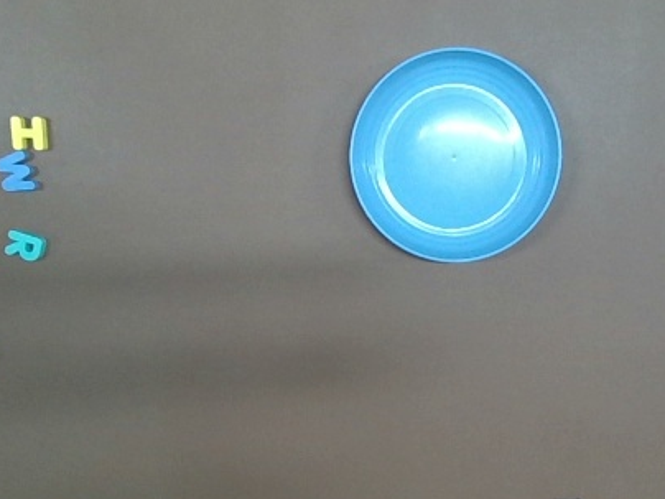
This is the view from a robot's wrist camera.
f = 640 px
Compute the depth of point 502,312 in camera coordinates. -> 62.4 centimetres
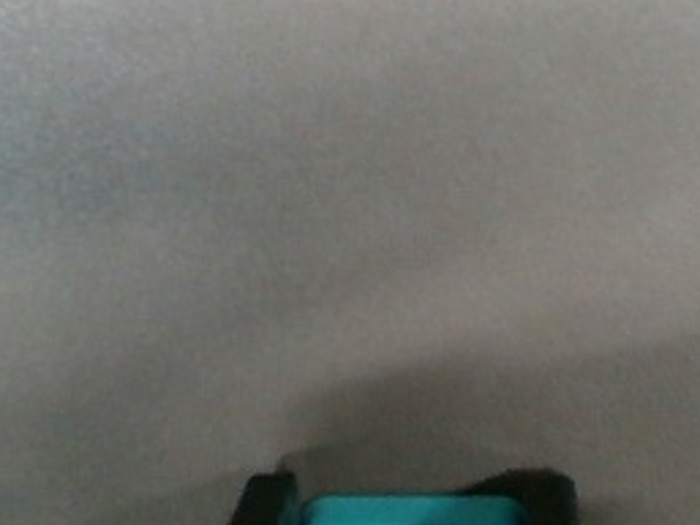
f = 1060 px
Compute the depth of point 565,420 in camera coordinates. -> 15.8 centimetres
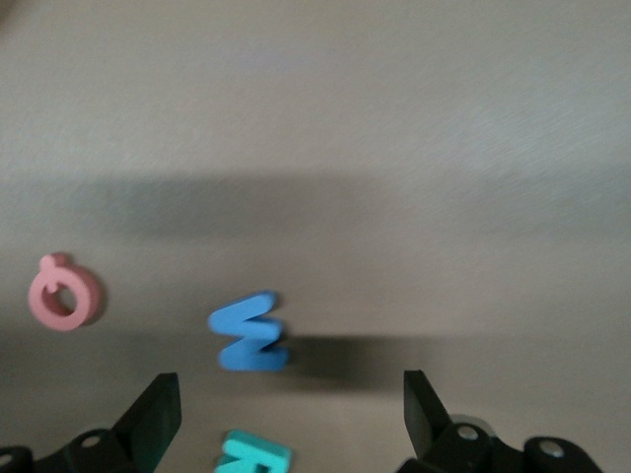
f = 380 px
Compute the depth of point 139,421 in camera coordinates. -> 11.5 centimetres
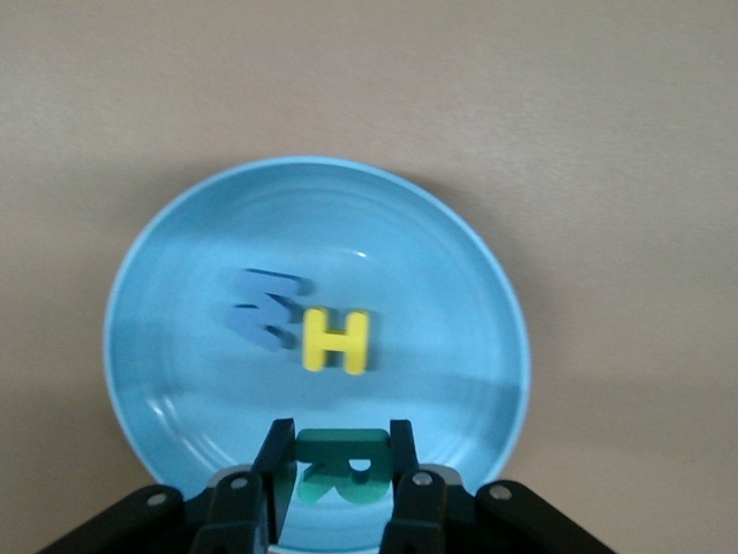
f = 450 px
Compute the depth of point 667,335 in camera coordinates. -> 21.5 centimetres
